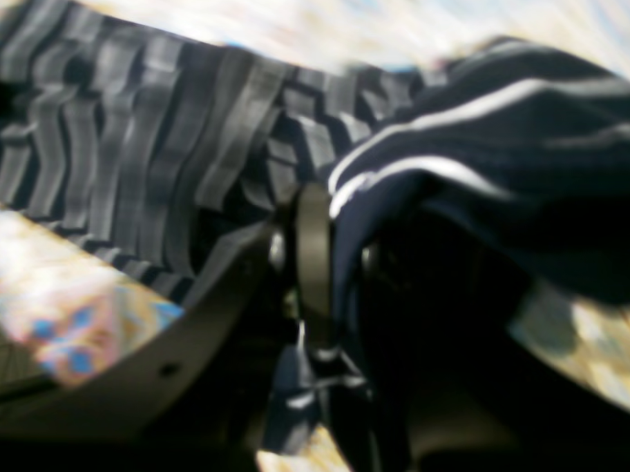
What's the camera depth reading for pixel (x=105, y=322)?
28.1 centimetres
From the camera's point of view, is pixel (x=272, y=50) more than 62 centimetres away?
no
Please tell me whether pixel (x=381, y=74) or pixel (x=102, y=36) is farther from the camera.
pixel (x=102, y=36)
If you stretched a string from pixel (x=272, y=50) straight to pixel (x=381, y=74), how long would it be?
8.0 centimetres
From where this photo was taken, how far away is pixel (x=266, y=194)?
24.0 centimetres
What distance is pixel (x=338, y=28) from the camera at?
26.5 centimetres
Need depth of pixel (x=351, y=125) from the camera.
23.3 centimetres
